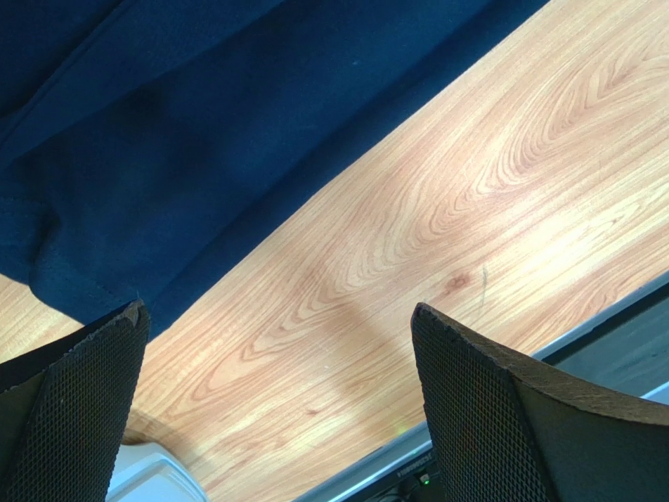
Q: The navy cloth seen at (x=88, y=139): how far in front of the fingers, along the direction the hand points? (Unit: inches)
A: around 2.6 inches
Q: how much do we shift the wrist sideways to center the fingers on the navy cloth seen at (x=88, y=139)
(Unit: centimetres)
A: left 7.4 centimetres
